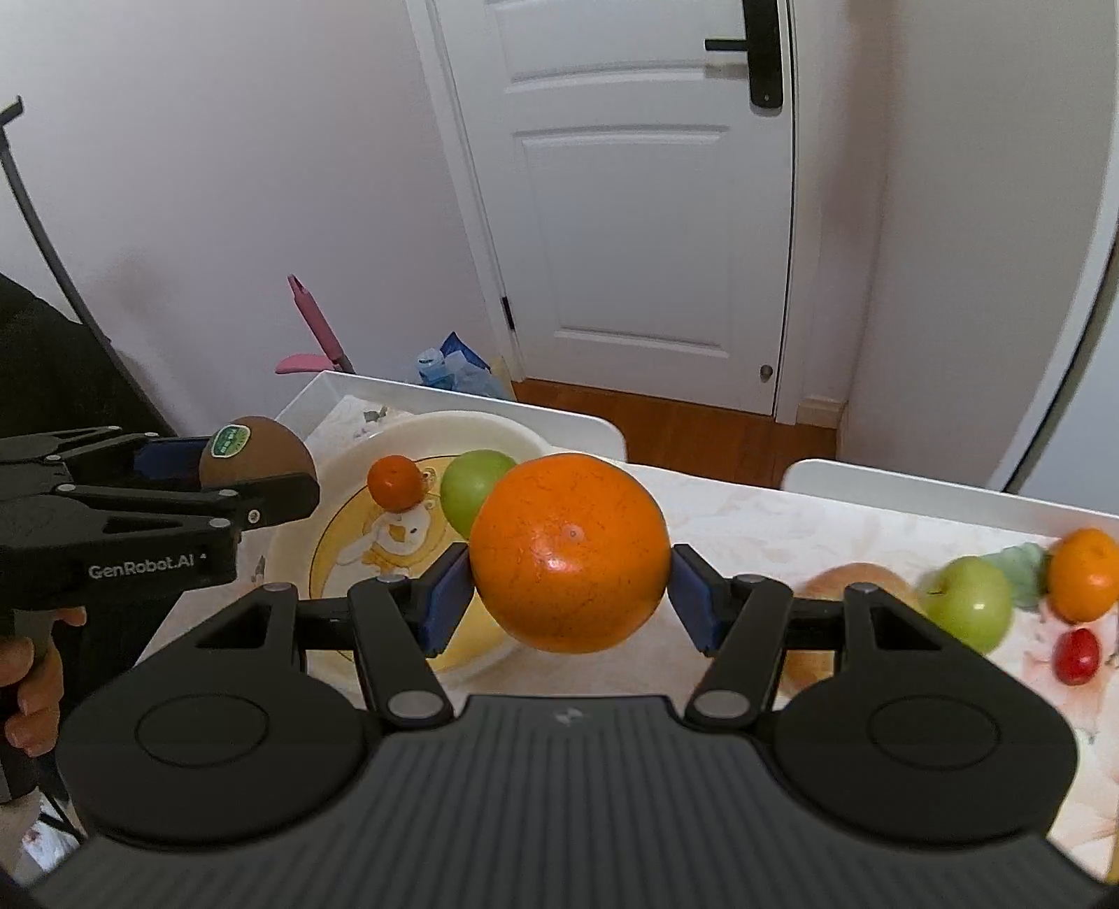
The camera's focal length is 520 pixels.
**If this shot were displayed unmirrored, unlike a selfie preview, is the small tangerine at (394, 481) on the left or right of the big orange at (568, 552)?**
left

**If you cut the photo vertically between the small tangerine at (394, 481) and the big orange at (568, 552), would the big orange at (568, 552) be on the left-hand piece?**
no

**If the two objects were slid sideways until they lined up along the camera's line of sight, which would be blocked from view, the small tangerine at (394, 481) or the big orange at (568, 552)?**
the small tangerine

